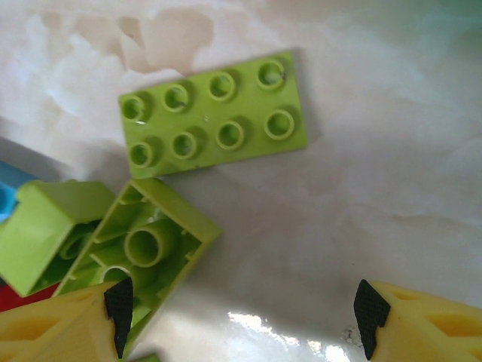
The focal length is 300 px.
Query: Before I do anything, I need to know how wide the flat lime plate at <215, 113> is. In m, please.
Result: 0.031m
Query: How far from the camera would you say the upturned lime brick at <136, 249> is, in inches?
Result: 3.8in
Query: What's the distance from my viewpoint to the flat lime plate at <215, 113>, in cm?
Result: 9.9cm
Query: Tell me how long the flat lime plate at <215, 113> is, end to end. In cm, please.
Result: 6.2cm
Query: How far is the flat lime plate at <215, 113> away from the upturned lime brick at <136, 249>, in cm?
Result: 5.2cm
